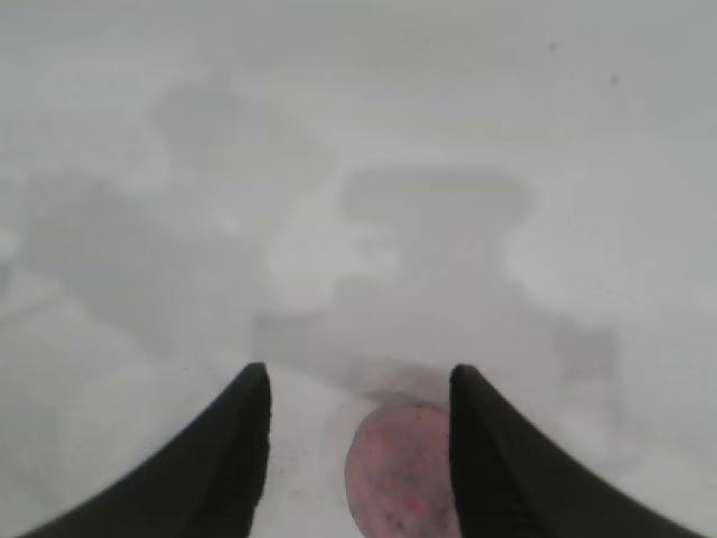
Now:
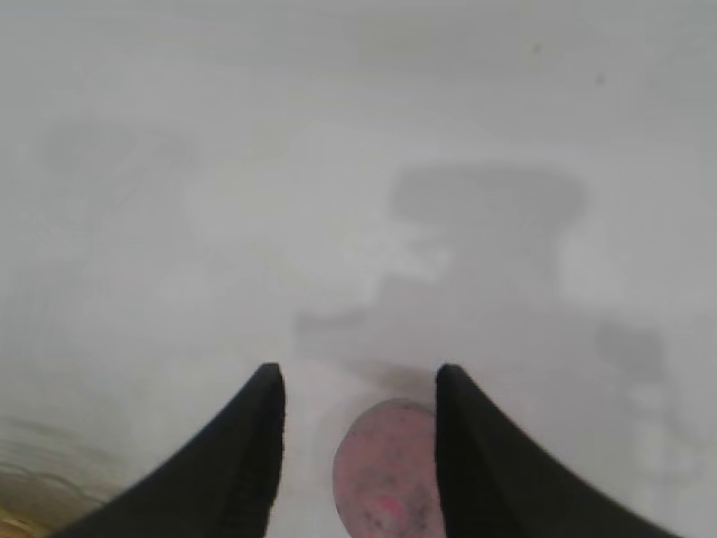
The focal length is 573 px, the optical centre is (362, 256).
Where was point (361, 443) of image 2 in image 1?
[377, 443]
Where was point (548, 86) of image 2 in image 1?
[562, 86]
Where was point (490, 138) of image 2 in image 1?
[504, 136]
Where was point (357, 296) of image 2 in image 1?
[366, 294]
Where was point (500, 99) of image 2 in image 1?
[514, 97]
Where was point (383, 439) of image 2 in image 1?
[401, 439]
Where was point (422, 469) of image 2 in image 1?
[443, 468]
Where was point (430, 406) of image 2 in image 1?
[444, 405]
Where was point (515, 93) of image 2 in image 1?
[530, 92]
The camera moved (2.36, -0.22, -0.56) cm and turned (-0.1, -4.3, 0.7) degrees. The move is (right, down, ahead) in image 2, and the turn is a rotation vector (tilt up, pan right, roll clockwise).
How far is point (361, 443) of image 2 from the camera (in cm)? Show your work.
Same point in image 1: (377, 443)
Lens distortion: small
Corrected for the turn = (377, 443) rotated by (0.1, 4.3, -0.7) degrees = (422, 442)
Shift in x = 422 - 361 = 61 px
Pixels from centre = 422 - 362 = 60 px
Depth = (focal length * move right - pixels from centre * move ahead) / shift = (573 * 2.36 - 60 * (-0.56)) / 61 = (1352.28 - (-33.6)) / 61 = 1385.88 / 61 = 22.7 cm
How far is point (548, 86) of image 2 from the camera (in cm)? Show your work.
Same point in image 1: (562, 86)
Lens distortion: small
Corrected for the turn = (562, 86) rotated by (0.1, 4.3, -0.7) degrees = (610, 77)
Shift in x = 610 - 548 = 62 px
Pixels from centre = 610 - 362 = 248 px
Depth = (focal length * move right - pixels from centre * move ahead) / shift = (573 * 2.36 - 248 * (-0.56)) / 62 = (1352.28 - (-138.88)) / 62 = 1491.16 / 62 = 24.1 cm
